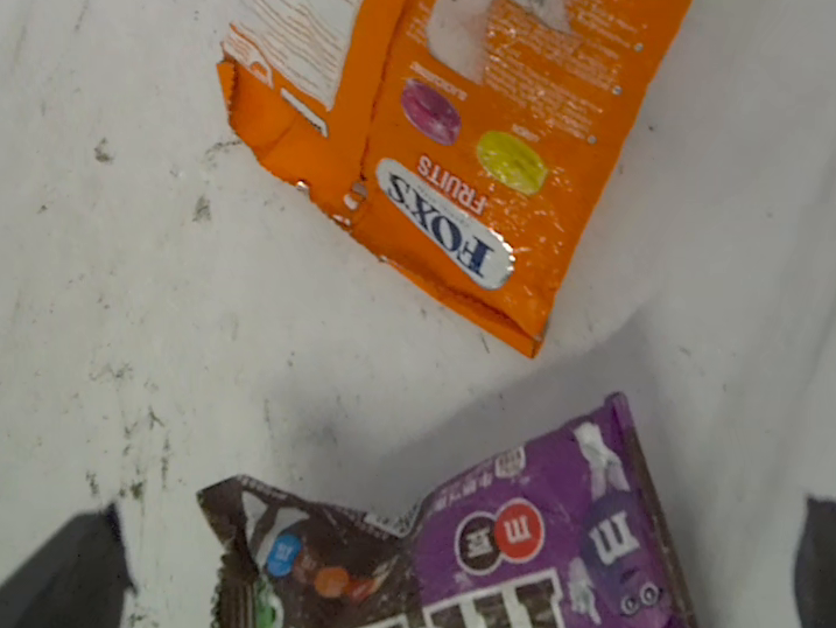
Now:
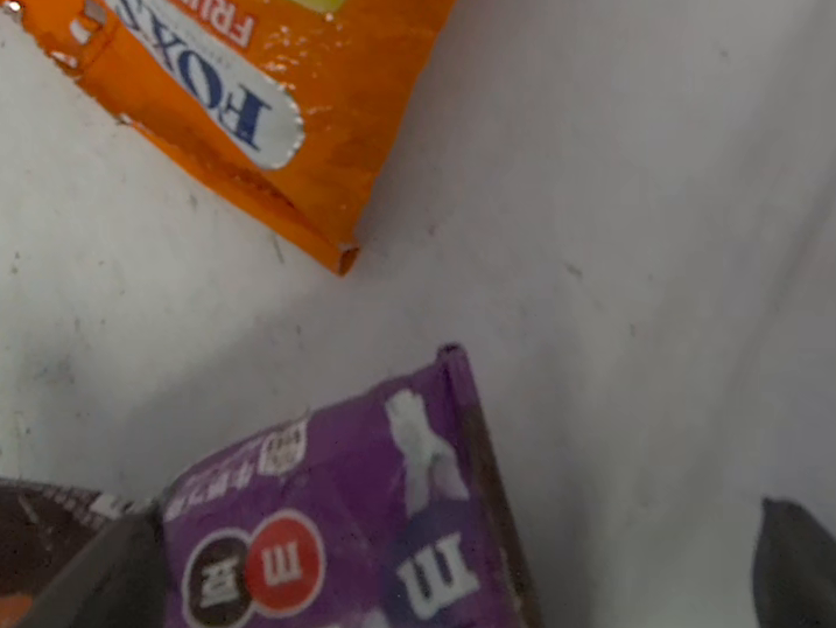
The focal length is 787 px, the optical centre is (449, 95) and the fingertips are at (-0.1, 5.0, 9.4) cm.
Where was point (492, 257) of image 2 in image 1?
[631, 343]
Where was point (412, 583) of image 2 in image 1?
[598, 542]
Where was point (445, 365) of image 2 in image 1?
[613, 406]
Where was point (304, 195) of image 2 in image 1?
[511, 305]
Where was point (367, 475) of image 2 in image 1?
[567, 474]
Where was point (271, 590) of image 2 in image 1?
[512, 546]
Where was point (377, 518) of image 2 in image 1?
[574, 501]
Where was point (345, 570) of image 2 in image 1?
[557, 533]
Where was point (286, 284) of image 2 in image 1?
[491, 366]
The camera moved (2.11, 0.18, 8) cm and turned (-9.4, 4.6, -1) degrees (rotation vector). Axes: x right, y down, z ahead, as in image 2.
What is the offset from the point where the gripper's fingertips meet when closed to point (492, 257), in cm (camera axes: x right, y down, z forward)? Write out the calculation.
Match in image 1: (631, 343)
Lens distortion: small
With the camera's turn undone = (631, 343) rotated by (9.4, -4.6, 1) degrees = (557, 207)
Shift in x = 557 − 492 = 65 px
Pixels from centre = 557 − 449 = 108 px
Depth = (focal length × move right − pixels from centre × move ahead) ÷ shift = (787 × 2.11 − 108 × 8) ÷ 65 = (1660.57 − 864) ÷ 65 = 796.57 ÷ 65 = 12.3 cm
Right of the camera ≈ 0.7 cm
Down from the camera ≈ 2.3 cm
Offset = (right, down, depth) − fingertips = (0.7, 2.3, 12.3) − (-0.1, 5.0, 9.4) = (0.8, -2.7, 2.9) cm
Is that point where the fingertips would close? no
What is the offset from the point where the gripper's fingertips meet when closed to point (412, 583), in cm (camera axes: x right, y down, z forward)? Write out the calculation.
Match in image 1: (598, 542)
Lens distortion: small
With the camera's turn undone = (598, 542) rotated by (9.4, -4.6, 1) degrees = (519, 382)
Shift in y = 382 − 583 = -201 px
Pixels from centre = 382 − 95 = 287 px
Depth = (focal length × move down − pixels from centre × move ahead) ÷ shift = (787 × 0.18 − 287 × 8) ÷ (-201) = (141.66 − 2296) ÷ (-201) = -2154.34 ÷ (-201) = 10.7 cm
Right of the camera ≈ -0.5 cm
Down from the camera ≈ 6.2 cm
Offset = (right, down, depth) − fingertips = (-0.5, 6.2, 10.7) − (-0.1, 5.0, 9.4) = (-0.4, 1.2, 1.3) cm
Is that point where the fingertips would close? maybe
